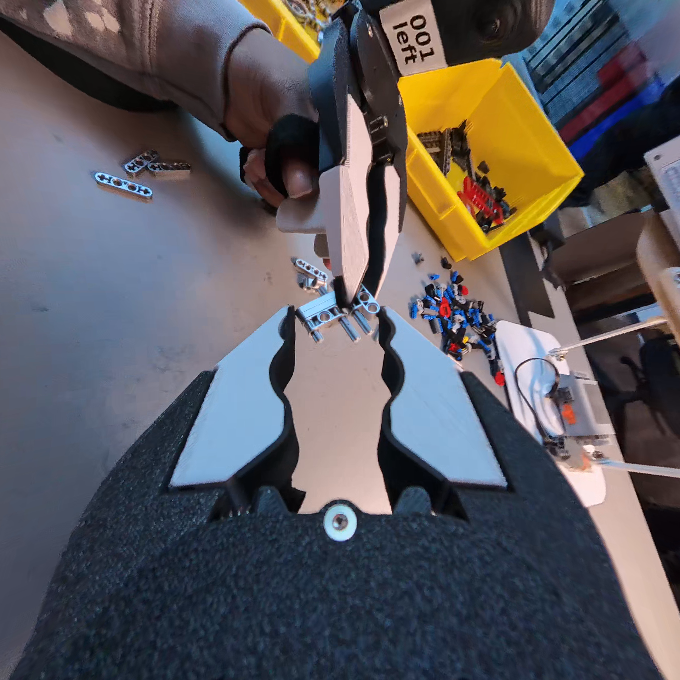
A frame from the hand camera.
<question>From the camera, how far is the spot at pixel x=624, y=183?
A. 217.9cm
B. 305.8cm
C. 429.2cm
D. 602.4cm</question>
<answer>C</answer>
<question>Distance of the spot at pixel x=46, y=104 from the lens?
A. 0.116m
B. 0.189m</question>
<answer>B</answer>
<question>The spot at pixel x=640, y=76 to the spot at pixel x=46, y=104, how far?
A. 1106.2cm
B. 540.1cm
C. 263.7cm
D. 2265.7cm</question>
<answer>B</answer>
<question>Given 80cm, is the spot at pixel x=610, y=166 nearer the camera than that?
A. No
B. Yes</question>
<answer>A</answer>
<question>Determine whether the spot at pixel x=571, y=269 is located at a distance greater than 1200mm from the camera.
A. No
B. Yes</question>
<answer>B</answer>
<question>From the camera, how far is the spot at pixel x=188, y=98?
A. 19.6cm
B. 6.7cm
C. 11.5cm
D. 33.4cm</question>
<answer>A</answer>
